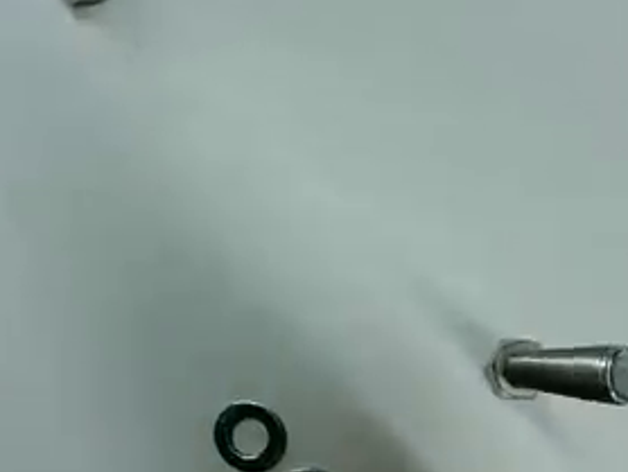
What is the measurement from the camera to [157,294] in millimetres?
132

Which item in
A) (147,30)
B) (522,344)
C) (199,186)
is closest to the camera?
(522,344)

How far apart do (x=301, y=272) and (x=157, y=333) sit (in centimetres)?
4.5

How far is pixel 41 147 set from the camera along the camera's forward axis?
153mm

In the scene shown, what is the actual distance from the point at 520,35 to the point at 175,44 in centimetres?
11.8

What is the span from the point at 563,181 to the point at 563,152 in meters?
0.010

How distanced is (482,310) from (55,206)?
13.8cm

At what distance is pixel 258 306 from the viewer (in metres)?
0.128

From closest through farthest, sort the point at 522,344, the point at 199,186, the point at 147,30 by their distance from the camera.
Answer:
the point at 522,344, the point at 199,186, the point at 147,30

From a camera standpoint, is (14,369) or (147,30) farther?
(147,30)

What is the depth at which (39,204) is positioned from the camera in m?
0.146

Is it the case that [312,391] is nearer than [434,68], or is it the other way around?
[312,391]

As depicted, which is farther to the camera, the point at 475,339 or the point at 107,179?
the point at 107,179

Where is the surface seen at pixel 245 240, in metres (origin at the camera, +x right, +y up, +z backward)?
(-0.019, -0.001, -0.133)

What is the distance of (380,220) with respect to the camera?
130 mm

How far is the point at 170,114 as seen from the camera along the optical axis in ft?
0.485

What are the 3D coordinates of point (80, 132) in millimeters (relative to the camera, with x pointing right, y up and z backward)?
(-82, 40, -152)

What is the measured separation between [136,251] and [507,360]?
0.355ft

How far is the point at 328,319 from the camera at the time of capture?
4.91 inches

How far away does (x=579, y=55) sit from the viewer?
140mm

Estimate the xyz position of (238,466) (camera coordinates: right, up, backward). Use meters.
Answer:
(-0.022, -0.061, -0.116)

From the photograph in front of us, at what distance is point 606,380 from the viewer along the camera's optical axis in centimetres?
6.0

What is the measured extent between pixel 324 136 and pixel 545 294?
0.077 meters
